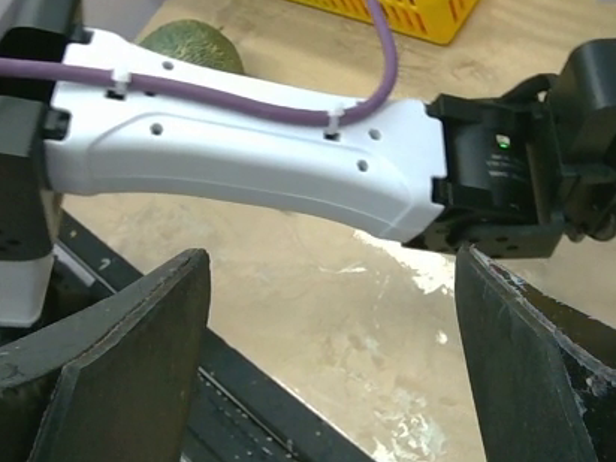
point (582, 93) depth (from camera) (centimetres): 23.1
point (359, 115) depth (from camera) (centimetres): 27.3
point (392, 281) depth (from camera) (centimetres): 51.1
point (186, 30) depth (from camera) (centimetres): 58.0
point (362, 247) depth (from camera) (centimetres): 53.5
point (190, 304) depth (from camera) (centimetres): 13.2
